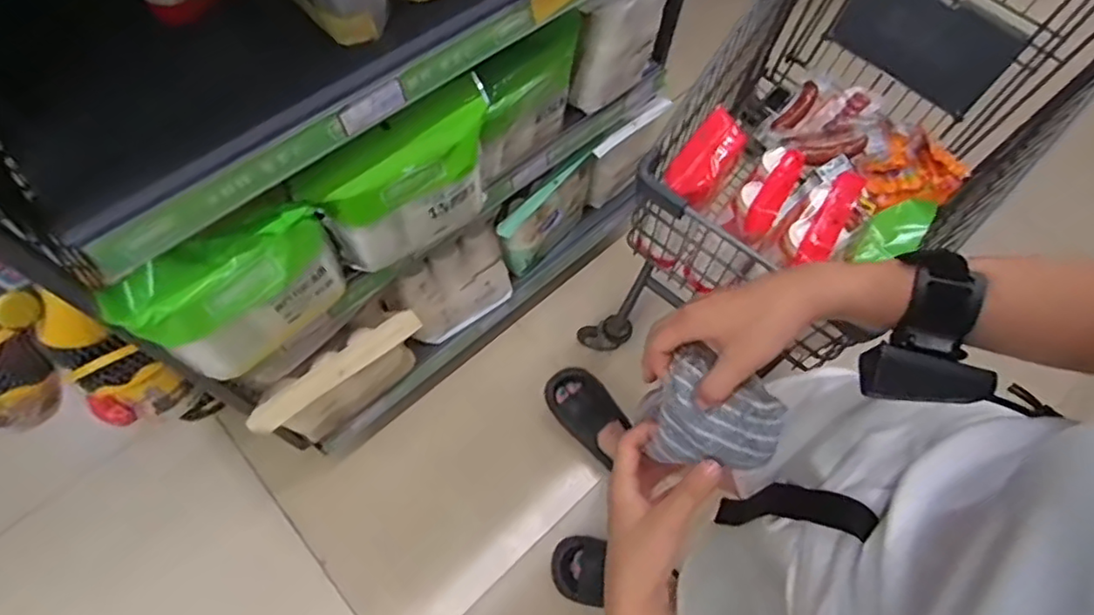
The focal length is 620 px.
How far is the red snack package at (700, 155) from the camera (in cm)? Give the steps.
Endpoints: (736, 121), (679, 196)
Physical size: about 13.1 cm
Size in the image = sqrt((736 - 679)^2 + (196 - 121)^2) = 94 px
Distance = focal length * physical size / size in the image = 620 * 13.1 / 94 = 86.4 cm
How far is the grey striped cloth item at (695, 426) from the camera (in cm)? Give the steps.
Endpoints: (641, 407), (786, 408)
Physical size: about 10.2 cm
Size in the image = sqrt((786 - 641)^2 + (408 - 407)^2) = 145 px
Distance = focal length * physical size / size in the image = 620 * 10.2 / 145 = 43.6 cm
